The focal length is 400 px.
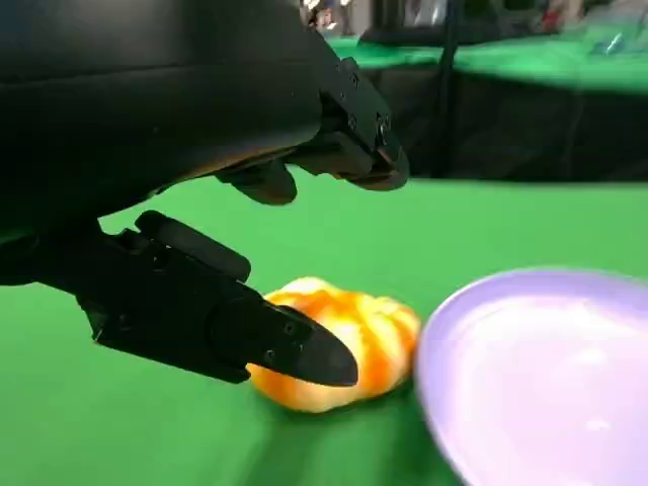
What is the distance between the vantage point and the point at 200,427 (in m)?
0.21

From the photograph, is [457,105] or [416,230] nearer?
[416,230]

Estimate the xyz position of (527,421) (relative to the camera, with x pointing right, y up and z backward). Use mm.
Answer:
(96, -86, -192)

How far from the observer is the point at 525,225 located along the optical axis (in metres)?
0.37

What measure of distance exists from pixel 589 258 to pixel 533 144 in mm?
463

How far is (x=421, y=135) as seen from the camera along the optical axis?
78.6 cm

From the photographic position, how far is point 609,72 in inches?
23.75

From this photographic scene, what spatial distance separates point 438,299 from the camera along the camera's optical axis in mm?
290

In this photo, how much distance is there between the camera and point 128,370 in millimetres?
254

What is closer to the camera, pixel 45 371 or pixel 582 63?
pixel 45 371

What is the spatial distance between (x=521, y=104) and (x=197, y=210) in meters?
0.57

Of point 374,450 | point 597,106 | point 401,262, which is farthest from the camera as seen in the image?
point 597,106

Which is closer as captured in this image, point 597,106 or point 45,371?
point 45,371

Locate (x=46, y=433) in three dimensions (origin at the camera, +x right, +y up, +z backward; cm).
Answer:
(-15.6, -10.5, -21.7)

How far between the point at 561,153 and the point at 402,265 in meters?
0.53

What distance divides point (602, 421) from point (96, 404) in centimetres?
27.2

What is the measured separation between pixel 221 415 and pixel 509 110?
69.7cm

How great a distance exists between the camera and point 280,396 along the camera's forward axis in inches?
7.79

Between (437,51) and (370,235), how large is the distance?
0.57 m

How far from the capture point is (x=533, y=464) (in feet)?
0.57

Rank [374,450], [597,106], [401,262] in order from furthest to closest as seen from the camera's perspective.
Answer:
[597,106]
[401,262]
[374,450]

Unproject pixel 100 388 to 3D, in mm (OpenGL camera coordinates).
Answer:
(-140, -89, -242)

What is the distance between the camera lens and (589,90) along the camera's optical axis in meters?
0.63
